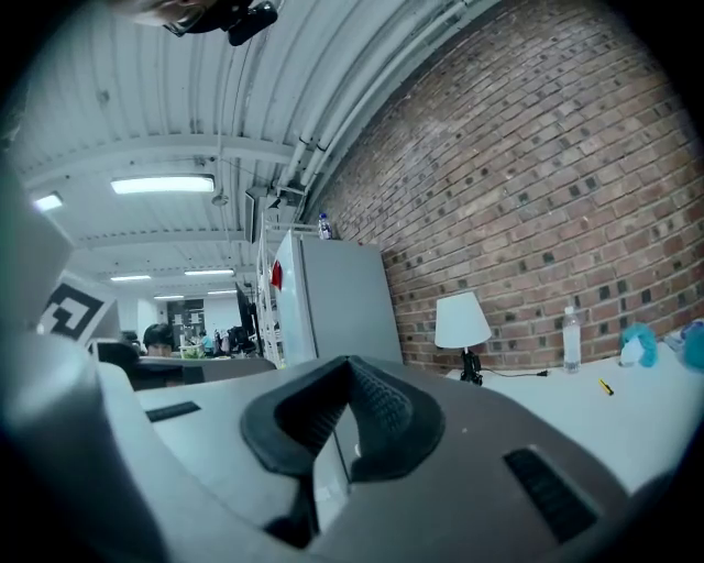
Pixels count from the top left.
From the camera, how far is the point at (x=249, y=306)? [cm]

The depth is 227.7 centimeters.

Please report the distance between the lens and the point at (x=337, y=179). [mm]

I'd say 1512 millimeters.

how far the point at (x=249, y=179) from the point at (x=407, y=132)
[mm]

approx 1929 millimeters

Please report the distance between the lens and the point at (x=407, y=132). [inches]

About 31.3 inches.

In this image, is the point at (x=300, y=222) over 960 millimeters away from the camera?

Yep

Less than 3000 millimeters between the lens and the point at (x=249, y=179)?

Yep

